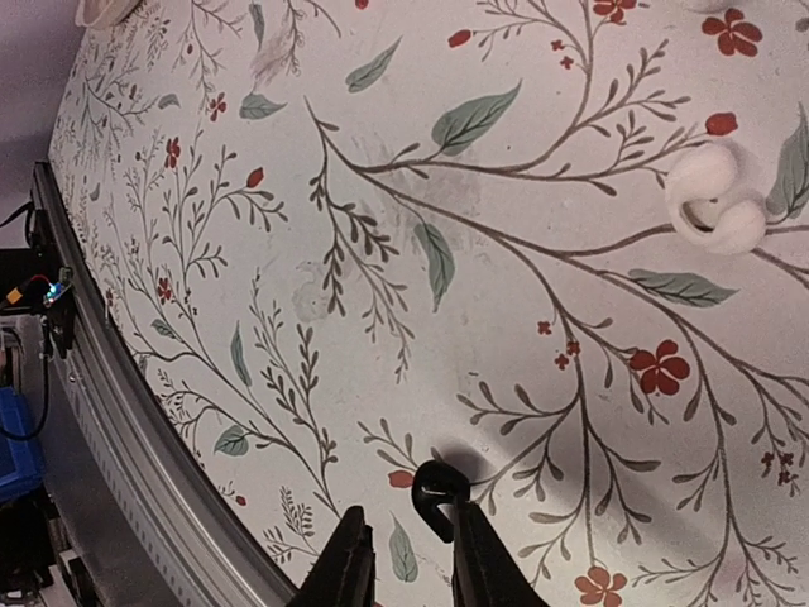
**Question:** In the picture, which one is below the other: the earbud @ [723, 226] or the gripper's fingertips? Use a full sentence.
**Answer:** In the picture, the gripper's fingertips are below the earbud @ [723, 226].

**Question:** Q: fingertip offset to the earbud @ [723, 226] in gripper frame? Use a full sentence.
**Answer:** The arm brings its fingertips to the earbud @ [723, 226] by translating the gripper 7.3 centimetres right, 6.8 centimetres up and 1.8 centimetres forward.

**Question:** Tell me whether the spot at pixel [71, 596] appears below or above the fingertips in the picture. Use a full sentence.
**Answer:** In the picture, the spot at pixel [71, 596] is below the fingertips.

